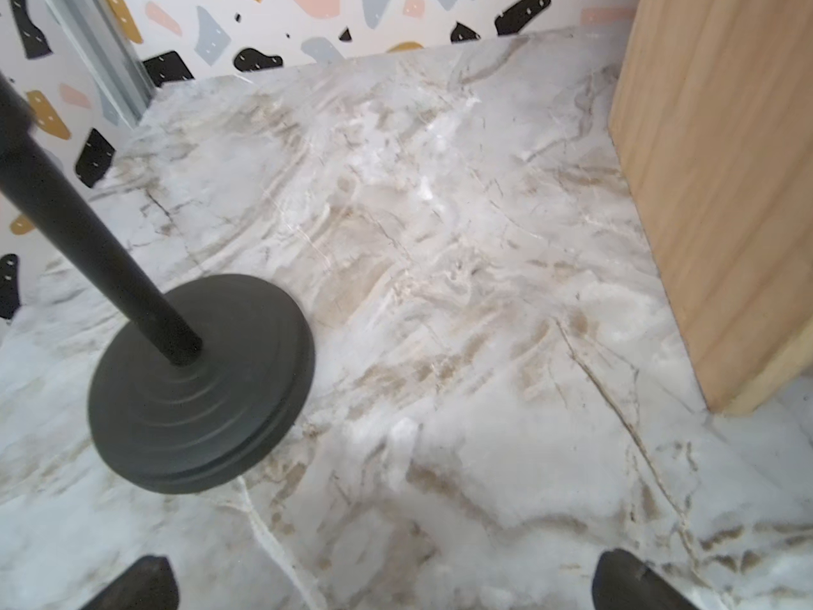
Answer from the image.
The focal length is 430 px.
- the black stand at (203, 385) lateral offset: 9 cm to the left.
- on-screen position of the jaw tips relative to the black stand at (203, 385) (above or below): Below.
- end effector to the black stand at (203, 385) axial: 11 cm.
